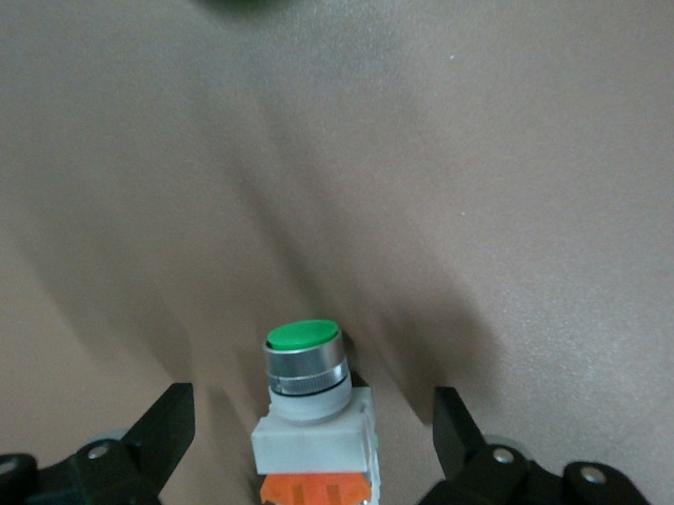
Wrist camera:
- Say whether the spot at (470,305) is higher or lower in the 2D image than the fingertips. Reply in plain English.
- The spot at (470,305) is higher in the 2D image.
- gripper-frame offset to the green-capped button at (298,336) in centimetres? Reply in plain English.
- 0.3 cm left, 3.9 cm up and 2.8 cm back, relative to the hand.
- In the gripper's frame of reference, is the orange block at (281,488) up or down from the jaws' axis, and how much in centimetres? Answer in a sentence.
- You need 1.0 cm down.
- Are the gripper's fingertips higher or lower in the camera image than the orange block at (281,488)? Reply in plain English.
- In the camera image, the gripper's fingertips appear higher than the orange block at (281,488).
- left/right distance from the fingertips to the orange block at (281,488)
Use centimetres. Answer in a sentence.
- That's 0.9 cm left.
